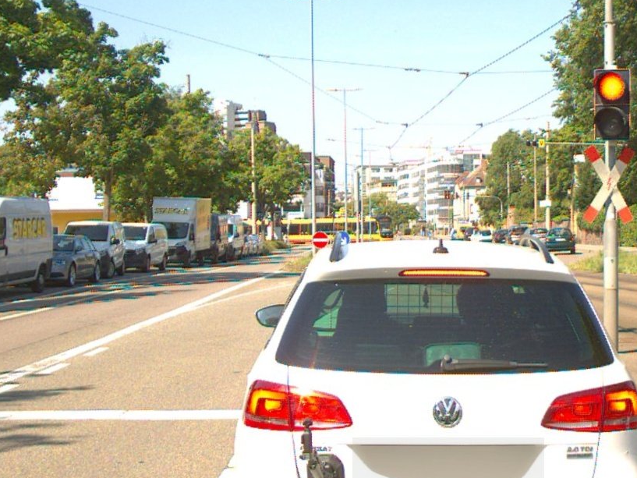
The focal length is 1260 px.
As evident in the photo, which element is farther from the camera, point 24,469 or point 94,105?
point 94,105

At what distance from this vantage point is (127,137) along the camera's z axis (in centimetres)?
5468

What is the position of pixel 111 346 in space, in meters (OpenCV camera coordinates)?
(-2.68, 1.34, 16.76)

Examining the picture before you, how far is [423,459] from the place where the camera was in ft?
15.4

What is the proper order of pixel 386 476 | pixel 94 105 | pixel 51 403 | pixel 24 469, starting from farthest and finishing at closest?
pixel 94 105 > pixel 51 403 > pixel 24 469 > pixel 386 476

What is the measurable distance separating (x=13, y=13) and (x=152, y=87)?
21179 millimetres

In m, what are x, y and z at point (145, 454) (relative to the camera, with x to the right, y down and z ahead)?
(-1.16, 1.39, 8.66)

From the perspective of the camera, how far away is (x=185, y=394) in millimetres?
11713

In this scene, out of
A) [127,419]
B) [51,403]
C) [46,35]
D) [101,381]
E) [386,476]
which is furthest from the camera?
[46,35]

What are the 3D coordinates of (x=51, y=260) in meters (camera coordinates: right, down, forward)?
(-7.41, 0.57, 35.84)

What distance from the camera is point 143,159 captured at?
56.3 meters

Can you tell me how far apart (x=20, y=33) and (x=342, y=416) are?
29534 mm

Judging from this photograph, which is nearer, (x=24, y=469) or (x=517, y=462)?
(x=517, y=462)

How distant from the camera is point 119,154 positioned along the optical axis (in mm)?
54334

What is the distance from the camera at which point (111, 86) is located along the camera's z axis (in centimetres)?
5676

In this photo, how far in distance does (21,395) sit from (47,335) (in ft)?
23.6

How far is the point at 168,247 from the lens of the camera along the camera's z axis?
54.6 meters

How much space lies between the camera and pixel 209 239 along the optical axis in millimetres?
63847

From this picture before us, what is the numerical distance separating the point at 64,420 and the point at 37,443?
994 mm

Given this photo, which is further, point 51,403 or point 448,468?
point 51,403

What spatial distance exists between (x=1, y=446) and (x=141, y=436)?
3.37 feet

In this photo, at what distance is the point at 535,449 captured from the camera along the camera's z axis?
15.1 feet

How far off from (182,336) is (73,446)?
926 cm
